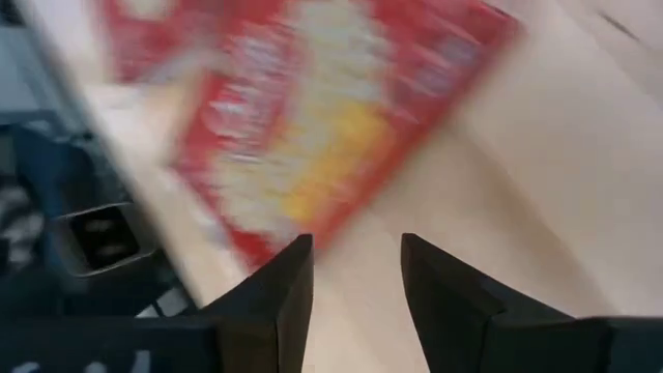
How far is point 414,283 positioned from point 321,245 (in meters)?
0.07

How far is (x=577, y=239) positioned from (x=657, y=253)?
0.059ft

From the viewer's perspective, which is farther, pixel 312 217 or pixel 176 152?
pixel 176 152

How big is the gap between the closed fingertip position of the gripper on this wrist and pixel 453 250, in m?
0.04

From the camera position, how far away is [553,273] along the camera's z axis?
10.7 cm

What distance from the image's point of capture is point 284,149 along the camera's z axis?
0.489 feet

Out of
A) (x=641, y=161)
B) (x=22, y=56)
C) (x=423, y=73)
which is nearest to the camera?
(x=641, y=161)

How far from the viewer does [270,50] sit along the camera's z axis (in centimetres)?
14.0

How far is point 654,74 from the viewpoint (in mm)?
87

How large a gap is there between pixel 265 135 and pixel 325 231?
0.168 feet

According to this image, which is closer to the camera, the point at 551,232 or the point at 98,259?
the point at 551,232

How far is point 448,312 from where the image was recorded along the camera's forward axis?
7.4 centimetres

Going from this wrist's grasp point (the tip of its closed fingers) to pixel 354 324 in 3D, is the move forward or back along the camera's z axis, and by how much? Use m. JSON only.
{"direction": "forward", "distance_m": 0.042}

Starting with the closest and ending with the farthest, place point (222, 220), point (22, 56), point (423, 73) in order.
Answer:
point (423, 73) → point (222, 220) → point (22, 56)

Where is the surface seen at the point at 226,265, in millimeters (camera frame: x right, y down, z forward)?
(-59, 44, 191)

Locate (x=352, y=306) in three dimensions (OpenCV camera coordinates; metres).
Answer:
(0.010, 0.053, 0.150)

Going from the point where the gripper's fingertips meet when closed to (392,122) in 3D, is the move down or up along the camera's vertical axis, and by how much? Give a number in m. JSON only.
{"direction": "up", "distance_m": 0.043}

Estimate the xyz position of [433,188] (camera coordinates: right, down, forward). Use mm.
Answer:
(38, 0, 122)

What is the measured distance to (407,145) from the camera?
0.12 m

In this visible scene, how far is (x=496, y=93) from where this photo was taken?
0.11 meters

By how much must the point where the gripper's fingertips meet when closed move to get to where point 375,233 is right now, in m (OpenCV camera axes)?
(0.008, 0.000, 0.028)

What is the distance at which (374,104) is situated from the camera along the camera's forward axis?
0.12 m

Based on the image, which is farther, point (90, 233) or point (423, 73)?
point (90, 233)

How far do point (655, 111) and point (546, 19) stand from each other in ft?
0.12

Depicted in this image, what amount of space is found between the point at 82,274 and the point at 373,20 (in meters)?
0.21

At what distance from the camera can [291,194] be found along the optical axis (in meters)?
0.15

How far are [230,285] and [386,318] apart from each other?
0.10 m
